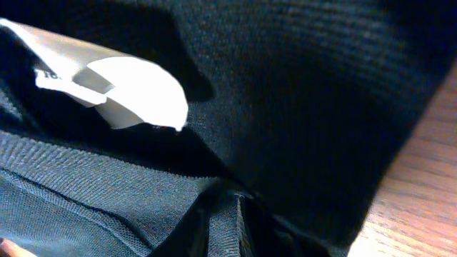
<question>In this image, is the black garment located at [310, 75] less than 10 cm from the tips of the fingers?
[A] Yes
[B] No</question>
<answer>A</answer>
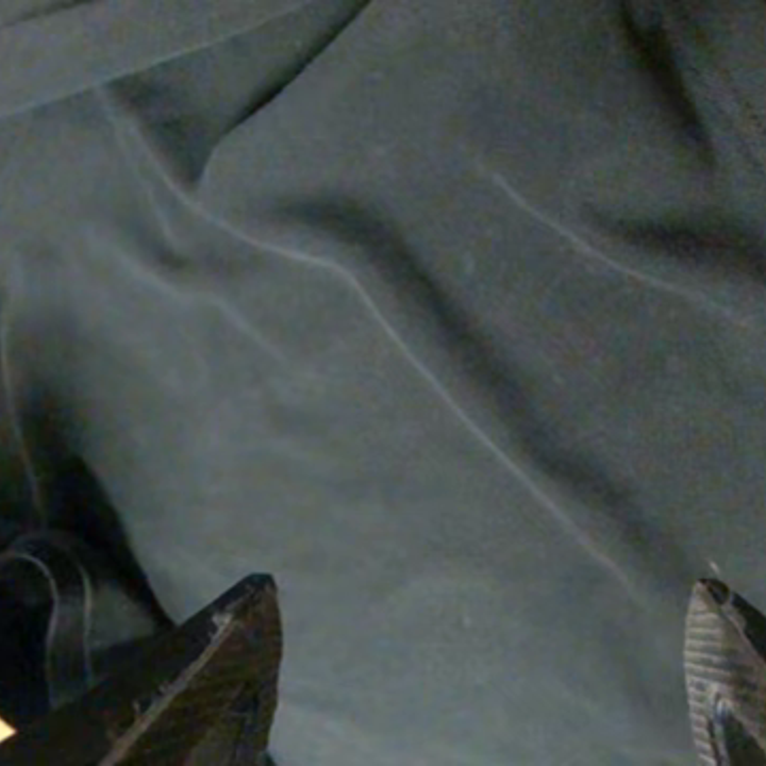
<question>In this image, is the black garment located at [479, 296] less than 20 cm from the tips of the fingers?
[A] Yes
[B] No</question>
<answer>A</answer>
